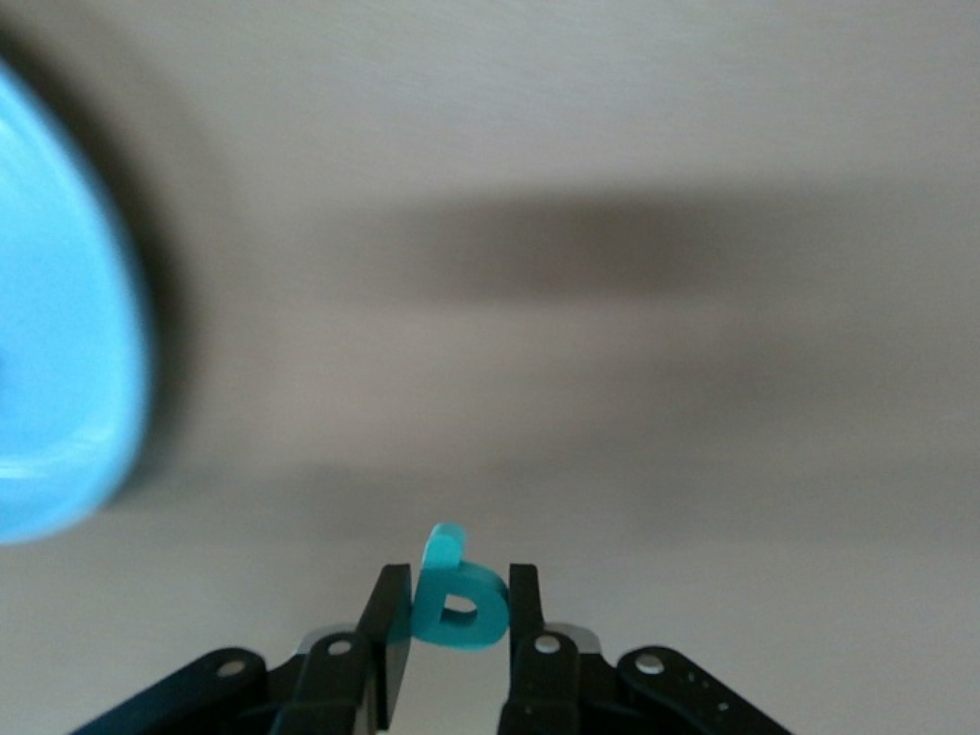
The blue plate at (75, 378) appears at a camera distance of 21 centimetres.
